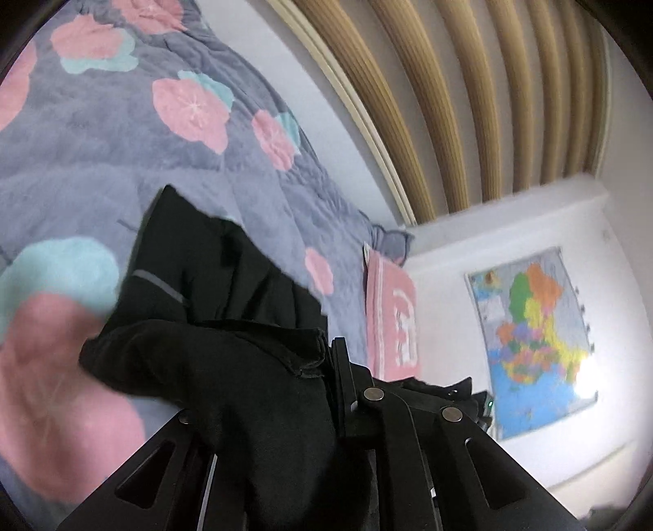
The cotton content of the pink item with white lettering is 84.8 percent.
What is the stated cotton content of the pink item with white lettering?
84.8 percent
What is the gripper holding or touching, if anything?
A black piece of fabric
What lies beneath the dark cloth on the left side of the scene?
A bluish-grey floral bedspread lies beneath the dark cloth.
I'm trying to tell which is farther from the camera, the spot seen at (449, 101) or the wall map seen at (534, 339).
Measured from the camera, the farther of the spot seen at (449, 101) and the wall map seen at (534, 339) is the wall map.
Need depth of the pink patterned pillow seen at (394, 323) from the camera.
The distance from the camera to the pink patterned pillow seen at (394, 323) is 98.4 cm.
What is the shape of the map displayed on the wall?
The map is roughly rectangular.
